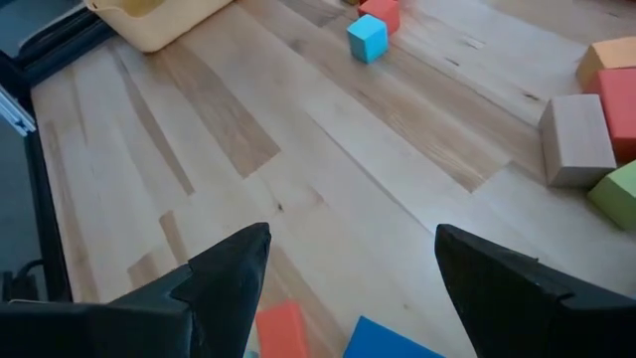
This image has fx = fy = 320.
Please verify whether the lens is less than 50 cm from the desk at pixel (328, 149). Yes
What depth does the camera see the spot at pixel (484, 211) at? 23.5 cm
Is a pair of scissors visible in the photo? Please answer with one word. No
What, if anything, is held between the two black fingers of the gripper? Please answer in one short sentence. The gripper does not appear to be holding anything between its fingers.
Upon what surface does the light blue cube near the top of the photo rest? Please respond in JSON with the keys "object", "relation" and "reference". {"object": "light blue cube", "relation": "on", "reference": "wooden tabletop"}
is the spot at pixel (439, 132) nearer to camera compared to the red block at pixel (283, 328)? No
